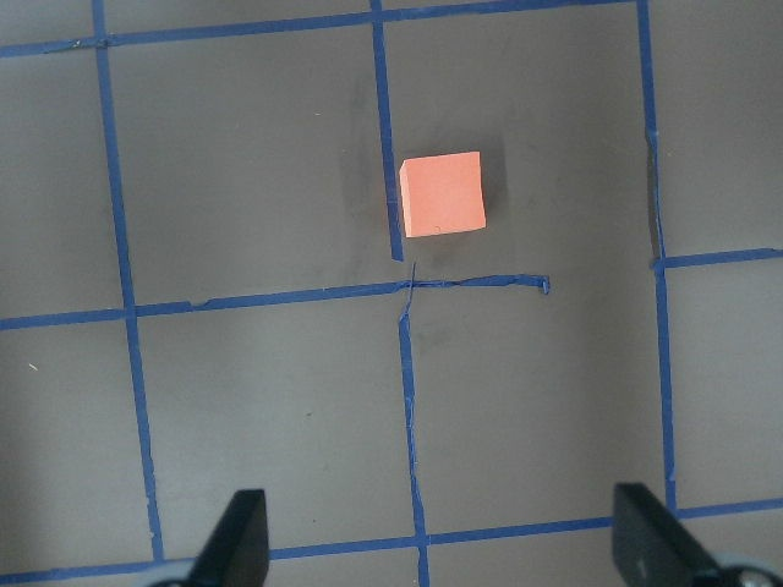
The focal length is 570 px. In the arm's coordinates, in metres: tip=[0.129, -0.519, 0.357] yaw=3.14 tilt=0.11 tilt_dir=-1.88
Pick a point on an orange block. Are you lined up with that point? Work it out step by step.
Orange block: at (442, 186)
Where the gripper would land: (399, 357)
Gap right in the image ≈ 0.036 m
Gap up in the image ≈ 0.143 m
Image right, in the arm's axes = (cos(yaw), sin(yaw)) = (cos(3.14), sin(3.14)) = (-1.000, 0.002)
Image up, in the arm's axes = (-sin(yaw), cos(yaw)) = (-0.002, -1.000)
Move = gap right × image right + gap up × image up = 0.036 × (-1.000, 0.002) + 0.143 × (-0.002, -1.000) = (-0.036, -0.143) m
Goal = tip + move = (0.129, -0.519) + (-0.036, -0.143) = (0.093, -0.662) m
Distance to move = √((-0.036)² + (-0.143)²) = 0.147 m
Lined up (within 0.02 m)? 0.147 ≥ 0.02, so no
